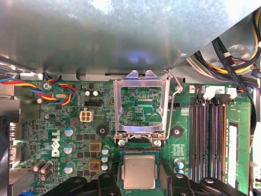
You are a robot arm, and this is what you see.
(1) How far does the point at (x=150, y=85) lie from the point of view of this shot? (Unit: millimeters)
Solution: 141
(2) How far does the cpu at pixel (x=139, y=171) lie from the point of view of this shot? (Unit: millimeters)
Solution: 152
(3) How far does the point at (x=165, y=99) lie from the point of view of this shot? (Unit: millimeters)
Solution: 141
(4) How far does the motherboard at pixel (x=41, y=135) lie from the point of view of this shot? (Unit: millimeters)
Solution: 161
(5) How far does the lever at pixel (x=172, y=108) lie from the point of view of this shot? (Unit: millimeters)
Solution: 158
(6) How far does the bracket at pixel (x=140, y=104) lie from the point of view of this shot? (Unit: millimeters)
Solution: 164
